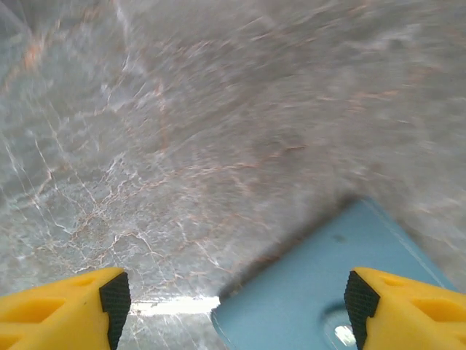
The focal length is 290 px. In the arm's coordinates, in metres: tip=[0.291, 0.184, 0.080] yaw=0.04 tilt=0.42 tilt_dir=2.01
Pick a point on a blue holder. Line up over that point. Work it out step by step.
Blue holder: at (320, 280)
Going straight down, the gripper lands at: (257, 226)
Offset right in the picture ≈ 0.033 m
Offset up in the picture ≈ -0.022 m
Picture right, in the arm's axes = (cos(yaw), sin(yaw)) = (cos(0.04), sin(0.04)) = (0.999, 0.040)
Picture up, in the arm's axes = (-sin(yaw), cos(yaw)) = (-0.040, 0.999)
Move = offset right * picture right + offset up * picture up = 0.033 * (0.999, 0.040) + (-0.022) * (-0.040, 0.999) = (0.034, -0.021) m
Target = tip + move = (0.291, 0.184) + (0.034, -0.021) = (0.325, 0.163) m
Distance to move = sqrt(0.034^2 + (-0.021)^2) = 0.040 m
Lined up before moving (within 0.02 m)? 0.040 >= 0.02, so no
